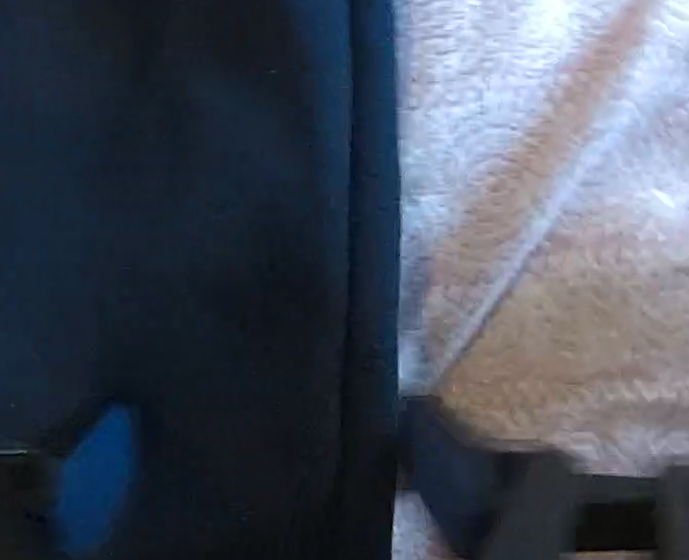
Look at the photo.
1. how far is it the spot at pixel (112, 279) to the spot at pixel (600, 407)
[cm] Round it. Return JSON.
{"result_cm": 10}
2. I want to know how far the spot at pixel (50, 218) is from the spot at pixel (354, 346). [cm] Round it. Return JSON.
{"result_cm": 8}
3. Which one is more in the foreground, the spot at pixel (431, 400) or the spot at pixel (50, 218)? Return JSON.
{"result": "spot at pixel (431, 400)"}
